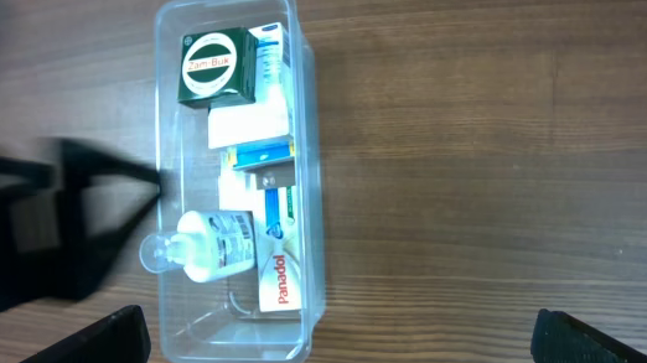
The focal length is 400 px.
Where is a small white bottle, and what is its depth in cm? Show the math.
Location: (210, 248)
Edges: (197, 212), (197, 281)
Apparent size = 281 - 212 = 69 px
Actual size ≈ 5.8 cm
Depth = focal length × actual size / apparent size = 400 × 5.8 / 69 = 33.6 cm
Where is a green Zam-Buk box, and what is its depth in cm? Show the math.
Location: (218, 56)
Edges: (216, 105), (219, 31)
Apparent size = √((219 - 216)² + (105 - 31)²) = 74 px
Actual size ≈ 6.4 cm
Depth = focal length × actual size / apparent size = 400 × 6.4 / 74 = 34.6 cm
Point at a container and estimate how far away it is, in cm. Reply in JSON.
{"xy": [218, 333], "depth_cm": 38.3}
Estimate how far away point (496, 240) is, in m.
0.39
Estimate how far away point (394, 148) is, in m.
0.41
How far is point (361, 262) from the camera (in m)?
0.41
